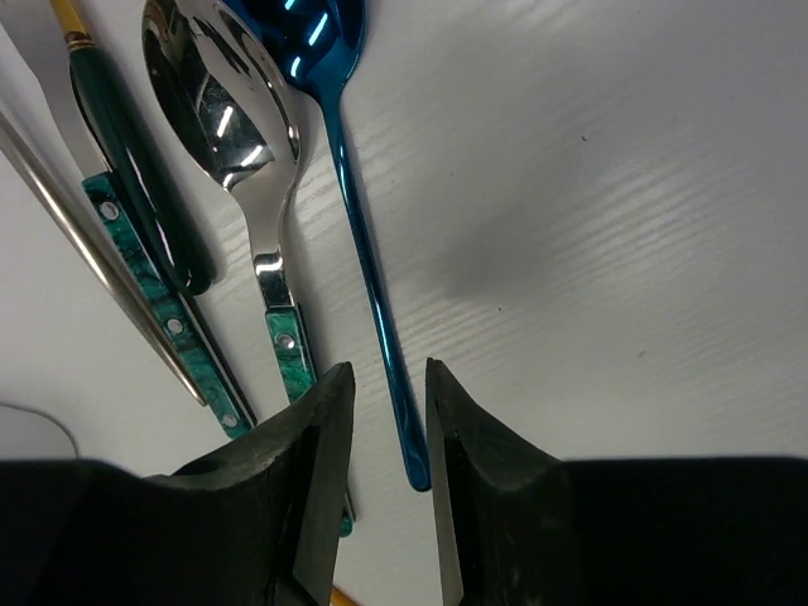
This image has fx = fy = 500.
If some code reports x(the blue spoon @ (360, 240)) < x(the teal-handled spoon @ (235, 114)) for this photo, which way across the image, left or right, does its x-axis run?
a) left
b) right
Answer: a)
Scanning the picture left to right like English text, which would you reach first, the teal-handled spoon @ (235, 114) or the blue spoon @ (360, 240)?
a) the blue spoon
b) the teal-handled spoon
Answer: b)
If the picture were flipped upside down, would the blue spoon @ (360, 240) be above the teal-handled spoon @ (235, 114)?
a) no
b) yes
Answer: b)
Ranked by vertical place in the image, with rank 1 nearest the top edge, which of the blue spoon @ (360, 240) or the teal-handled spoon @ (235, 114) has the higher-numbered rank?
a) the teal-handled spoon
b) the blue spoon
Answer: b)
